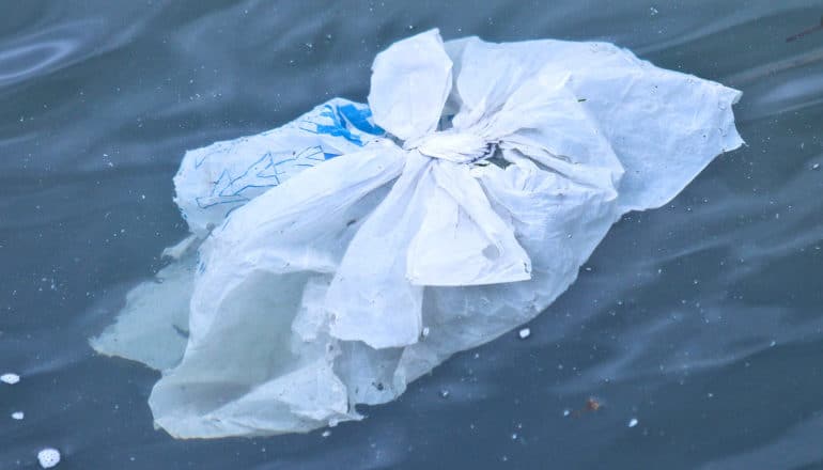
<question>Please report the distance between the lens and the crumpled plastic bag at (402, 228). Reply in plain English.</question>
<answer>The camera is separated from the crumpled plastic bag at (402, 228) by 83.2 centimeters.</answer>
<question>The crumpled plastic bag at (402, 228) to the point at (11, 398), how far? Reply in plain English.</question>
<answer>The point at (11, 398) lies at a distance from the crumpled plastic bag at (402, 228) of about 27.9 centimeters.</answer>
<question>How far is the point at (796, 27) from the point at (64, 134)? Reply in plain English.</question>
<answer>The Euclidean distance from the point at (796, 27) to the point at (64, 134) measures 51.2 centimeters.</answer>
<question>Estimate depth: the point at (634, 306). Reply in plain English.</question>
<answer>Looking through the camera, the point at (634, 306) is about 88.5 centimeters away.</answer>
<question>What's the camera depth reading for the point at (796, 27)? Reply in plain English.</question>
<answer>The point at (796, 27) lies at roughly 97.4 centimeters from the camera.</answer>
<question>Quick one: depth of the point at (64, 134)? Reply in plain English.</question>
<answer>The point at (64, 134) sits 98.2 centimeters from the camera.</answer>
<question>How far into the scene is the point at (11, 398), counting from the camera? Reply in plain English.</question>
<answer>From the viewpoint of this photo, the point at (11, 398) is 89.8 centimeters away.</answer>
